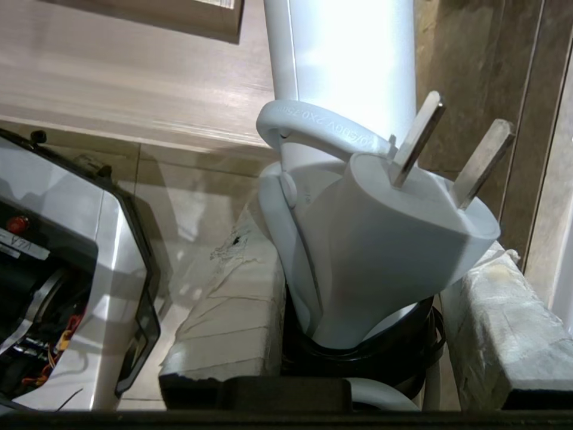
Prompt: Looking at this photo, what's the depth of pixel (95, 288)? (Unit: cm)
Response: Depth: 70.0 cm.

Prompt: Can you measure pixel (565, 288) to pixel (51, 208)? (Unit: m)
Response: My estimate is 0.770 m.

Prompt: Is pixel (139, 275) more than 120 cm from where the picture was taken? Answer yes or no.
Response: No

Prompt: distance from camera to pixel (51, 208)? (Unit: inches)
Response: Around 26.9 in.

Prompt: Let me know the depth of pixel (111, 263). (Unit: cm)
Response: The depth is 69.9 cm.

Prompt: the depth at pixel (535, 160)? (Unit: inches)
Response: The camera is 16.2 in from pixel (535, 160).

